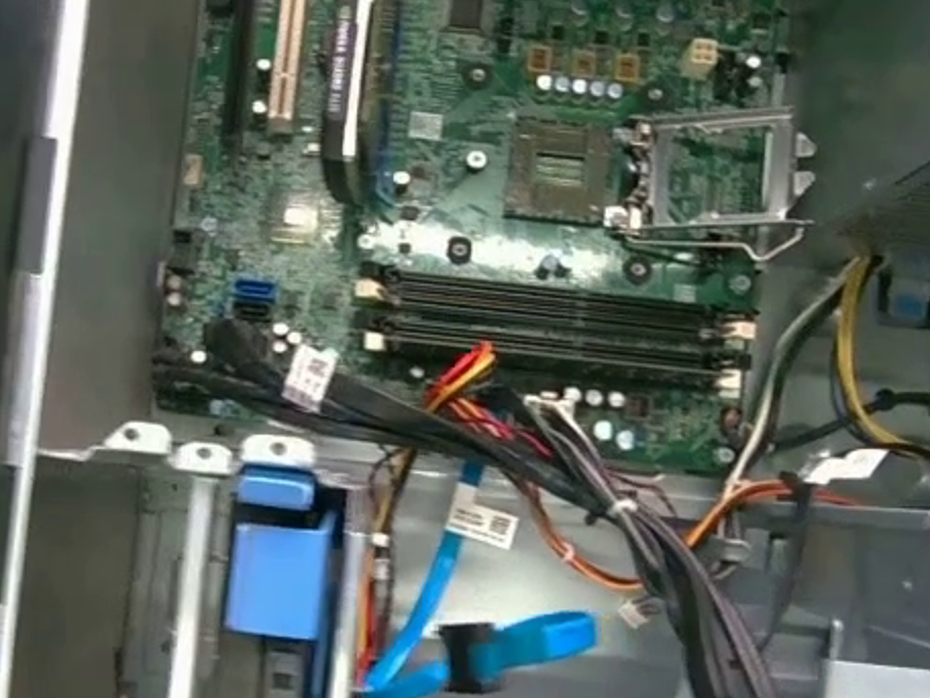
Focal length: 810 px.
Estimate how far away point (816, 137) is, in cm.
31.1
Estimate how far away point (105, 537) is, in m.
0.308
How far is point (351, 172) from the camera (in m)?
0.284
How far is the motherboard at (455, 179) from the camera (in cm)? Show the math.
True size ≈ 24.6 cm
Opposite edges: (186, 143), (788, 225)
Size in the image = √((788 − 186)² + (225 − 143)²) = 608 px
Distance from the camera = focal length × true size / size in the image = 810 × 24.6 / 608 = 32.8 cm
